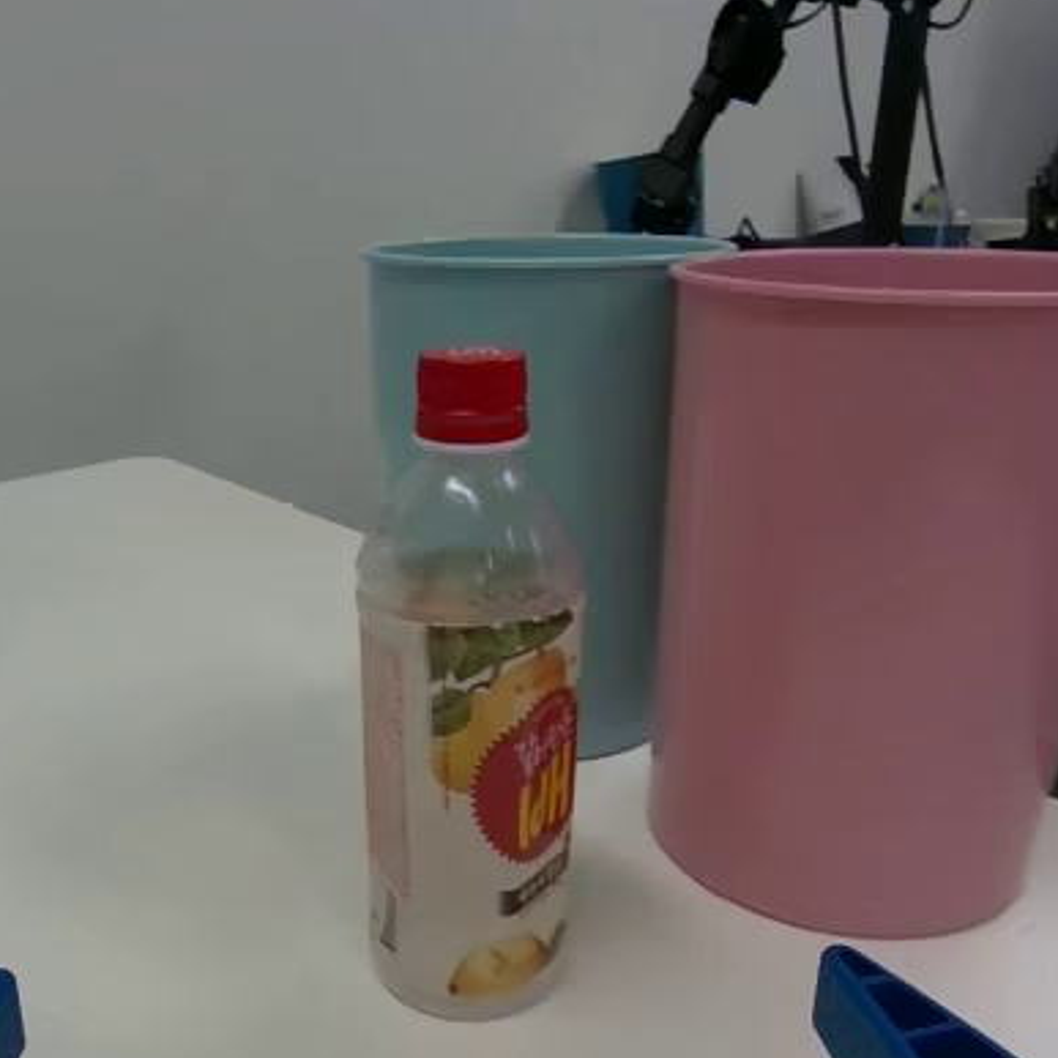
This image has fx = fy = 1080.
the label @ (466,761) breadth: 0.064 m.
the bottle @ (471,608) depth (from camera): 0.290 m.
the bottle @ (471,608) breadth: 0.064 m.
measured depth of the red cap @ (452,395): 0.284 m.
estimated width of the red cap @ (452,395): 0.029 m.
